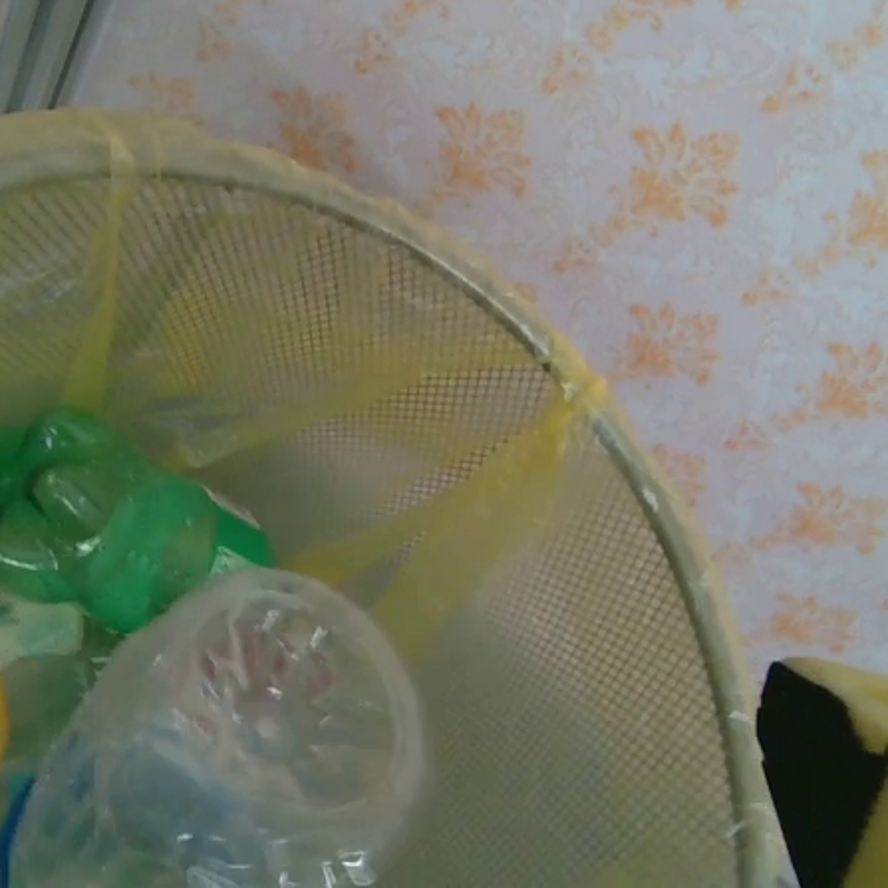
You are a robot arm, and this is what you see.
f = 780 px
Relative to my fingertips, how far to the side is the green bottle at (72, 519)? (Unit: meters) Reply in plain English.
Measured sideways from the fingers, the position of the green bottle at (72, 519) is 0.101 meters left.
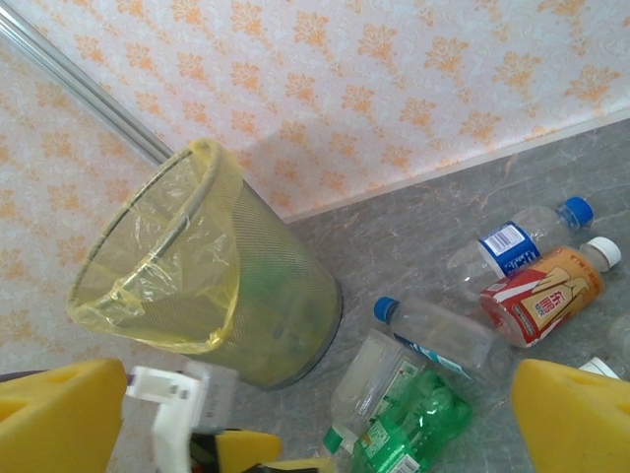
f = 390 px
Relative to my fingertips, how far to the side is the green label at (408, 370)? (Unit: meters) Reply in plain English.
Measured sideways from the fingers, the position of the green label at (408, 370) is 0.092 meters right.
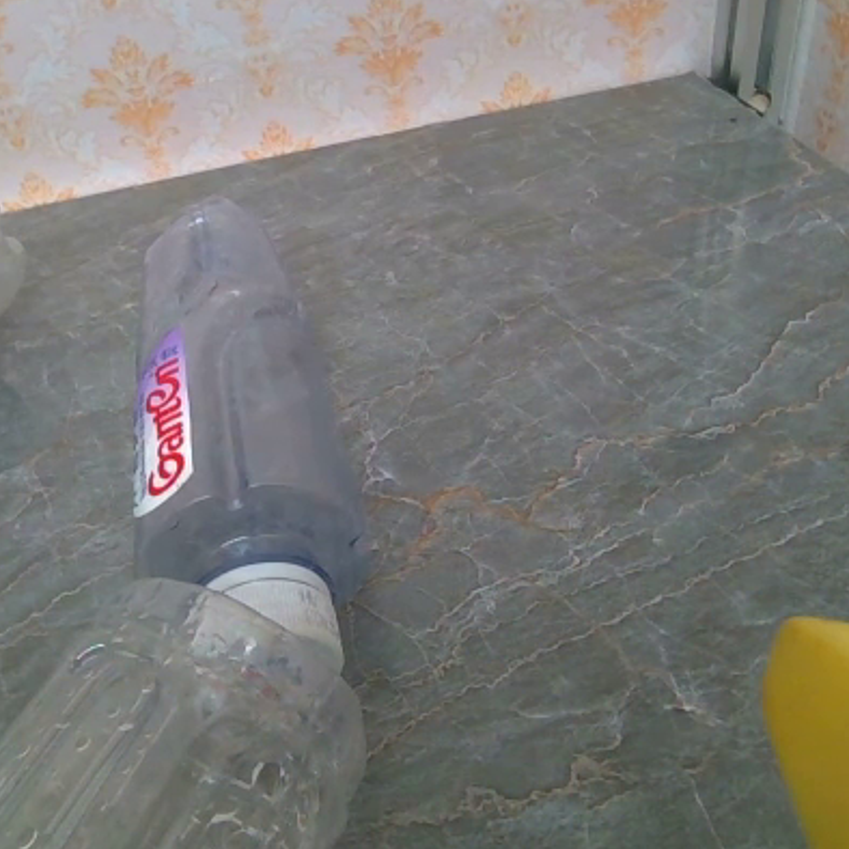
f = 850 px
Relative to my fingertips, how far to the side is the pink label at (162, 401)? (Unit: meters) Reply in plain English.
Measured sideways from the fingers, the position of the pink label at (162, 401) is 0.045 meters left.
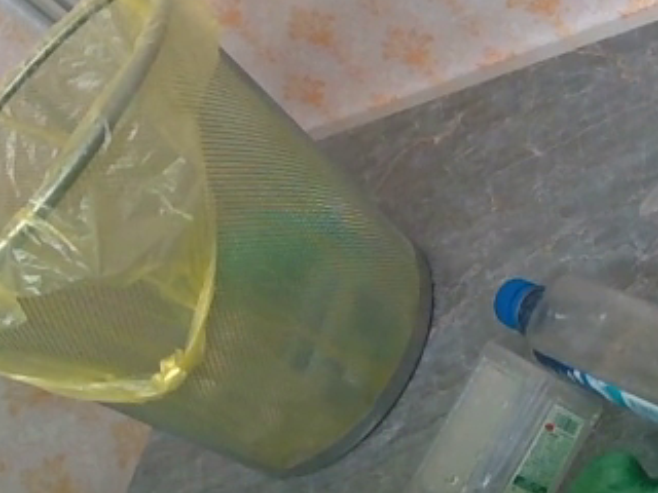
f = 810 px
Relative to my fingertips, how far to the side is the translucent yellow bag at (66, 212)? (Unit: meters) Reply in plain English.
Measured sideways from the fingers, the position of the translucent yellow bag at (66, 212) is 0.150 meters left.
